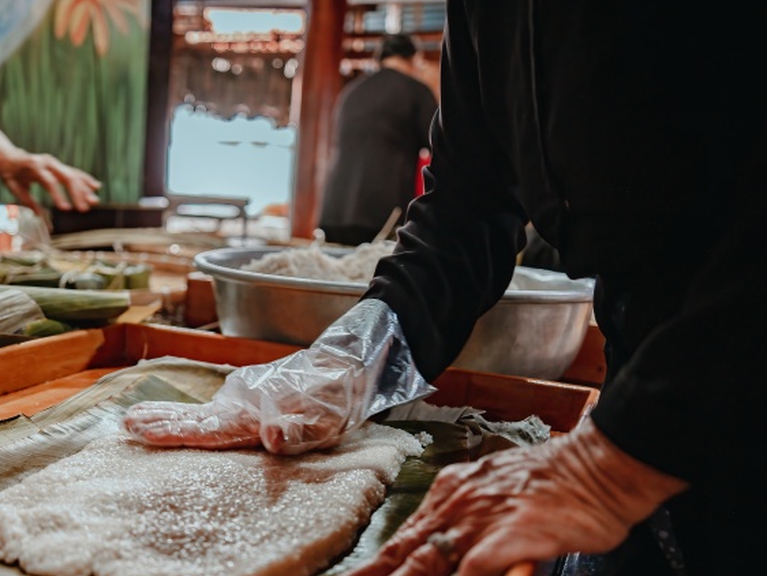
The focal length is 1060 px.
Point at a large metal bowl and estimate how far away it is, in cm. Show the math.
Location: (491, 343)
Edge pixels: (213, 288), (584, 332)
Apparent size = sqrt((584 - 213)^2 + (332 - 288)^2) = 374 px
Real size: about 47.9 cm
Depth = focal length * real size / apparent size = 1060 * 47.9 / 374 = 135.8 cm
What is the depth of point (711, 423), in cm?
81.3
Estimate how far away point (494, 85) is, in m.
1.106
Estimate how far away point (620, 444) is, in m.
0.826
